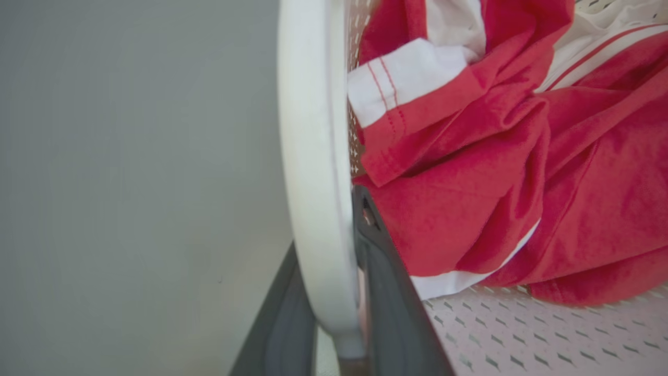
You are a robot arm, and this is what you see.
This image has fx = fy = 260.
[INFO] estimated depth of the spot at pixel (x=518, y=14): 110 mm
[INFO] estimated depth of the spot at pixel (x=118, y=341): 212 mm
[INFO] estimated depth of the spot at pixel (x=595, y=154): 122 mm
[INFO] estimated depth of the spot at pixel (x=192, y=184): 217 mm
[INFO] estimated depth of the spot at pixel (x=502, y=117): 90 mm
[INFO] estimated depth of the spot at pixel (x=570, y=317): 127 mm
